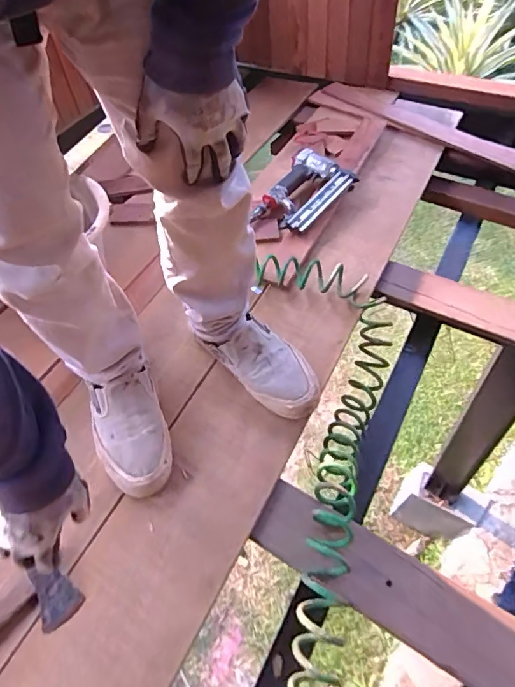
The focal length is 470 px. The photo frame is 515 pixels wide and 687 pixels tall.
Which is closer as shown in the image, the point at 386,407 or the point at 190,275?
the point at 190,275

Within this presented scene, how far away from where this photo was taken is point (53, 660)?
645mm

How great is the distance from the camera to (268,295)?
3.086ft

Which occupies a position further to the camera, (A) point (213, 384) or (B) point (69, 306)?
(A) point (213, 384)

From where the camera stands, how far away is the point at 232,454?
761 mm

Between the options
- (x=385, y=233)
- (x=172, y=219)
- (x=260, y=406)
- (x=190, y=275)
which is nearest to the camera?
(x=172, y=219)

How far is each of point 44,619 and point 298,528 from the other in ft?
1.136

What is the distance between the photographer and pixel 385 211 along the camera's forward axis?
105.6 centimetres

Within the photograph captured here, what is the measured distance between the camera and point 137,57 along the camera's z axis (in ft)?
1.414

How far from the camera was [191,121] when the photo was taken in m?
0.437

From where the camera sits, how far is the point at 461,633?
646mm

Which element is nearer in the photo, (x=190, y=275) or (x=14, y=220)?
(x=14, y=220)

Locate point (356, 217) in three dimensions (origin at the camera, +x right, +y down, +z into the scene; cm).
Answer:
(22.6, -29.1, 104.0)

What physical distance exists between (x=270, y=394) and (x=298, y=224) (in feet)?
1.318

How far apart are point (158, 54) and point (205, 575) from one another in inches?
25.17

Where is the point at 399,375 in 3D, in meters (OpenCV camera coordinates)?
(0.282, 0.055, 0.972)

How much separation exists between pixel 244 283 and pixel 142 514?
0.368m

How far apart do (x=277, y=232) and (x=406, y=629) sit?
0.733 meters

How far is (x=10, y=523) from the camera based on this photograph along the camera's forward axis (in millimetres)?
508

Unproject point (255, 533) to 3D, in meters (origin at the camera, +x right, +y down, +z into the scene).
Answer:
(-0.005, 0.261, 0.724)

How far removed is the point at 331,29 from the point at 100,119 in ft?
2.710

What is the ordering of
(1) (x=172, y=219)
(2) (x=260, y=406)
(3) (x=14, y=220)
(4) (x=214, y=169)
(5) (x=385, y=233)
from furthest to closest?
(5) (x=385, y=233)
(2) (x=260, y=406)
(1) (x=172, y=219)
(4) (x=214, y=169)
(3) (x=14, y=220)

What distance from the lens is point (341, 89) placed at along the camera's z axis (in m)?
1.391
